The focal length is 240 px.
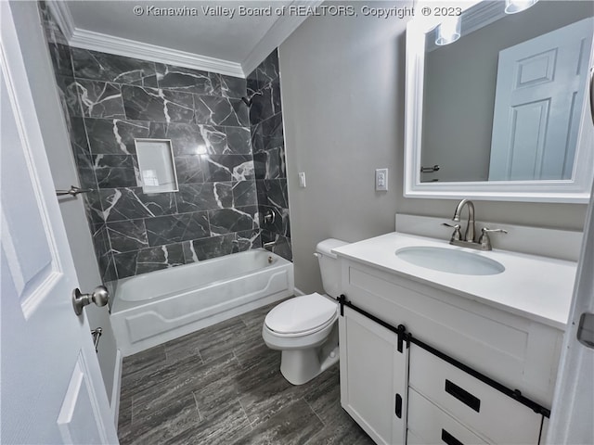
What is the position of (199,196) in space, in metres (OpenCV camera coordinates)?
(-1.08, -0.29, 2.61)

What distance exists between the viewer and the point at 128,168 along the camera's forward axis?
227 centimetres

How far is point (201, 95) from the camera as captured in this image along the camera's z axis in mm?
2498

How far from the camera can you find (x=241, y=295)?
2.21 meters

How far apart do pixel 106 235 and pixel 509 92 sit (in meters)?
2.97

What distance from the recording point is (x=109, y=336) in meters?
1.57

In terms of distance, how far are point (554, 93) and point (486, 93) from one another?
216 millimetres

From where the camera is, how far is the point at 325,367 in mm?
1532

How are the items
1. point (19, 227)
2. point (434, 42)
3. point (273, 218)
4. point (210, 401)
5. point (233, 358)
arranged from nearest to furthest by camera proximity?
point (19, 227)
point (434, 42)
point (210, 401)
point (233, 358)
point (273, 218)

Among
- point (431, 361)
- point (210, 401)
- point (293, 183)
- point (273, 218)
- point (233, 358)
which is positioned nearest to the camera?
point (431, 361)

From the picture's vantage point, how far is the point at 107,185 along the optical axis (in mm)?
2197

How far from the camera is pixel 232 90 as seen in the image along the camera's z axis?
8.70 feet

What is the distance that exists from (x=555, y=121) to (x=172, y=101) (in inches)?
109

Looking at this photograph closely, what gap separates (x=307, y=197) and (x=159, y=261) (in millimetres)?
1727

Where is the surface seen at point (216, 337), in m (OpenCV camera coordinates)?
(-0.64, 0.92, 1.89)

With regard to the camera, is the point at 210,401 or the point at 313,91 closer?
the point at 210,401

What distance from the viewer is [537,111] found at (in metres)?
0.87

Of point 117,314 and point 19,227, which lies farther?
point 117,314

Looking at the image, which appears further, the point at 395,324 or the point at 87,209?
the point at 87,209

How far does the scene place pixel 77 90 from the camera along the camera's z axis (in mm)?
1969

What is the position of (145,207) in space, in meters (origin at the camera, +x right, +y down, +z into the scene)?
(-1.52, -0.15, 2.37)

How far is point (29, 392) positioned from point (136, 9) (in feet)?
7.87

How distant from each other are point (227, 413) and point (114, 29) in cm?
288
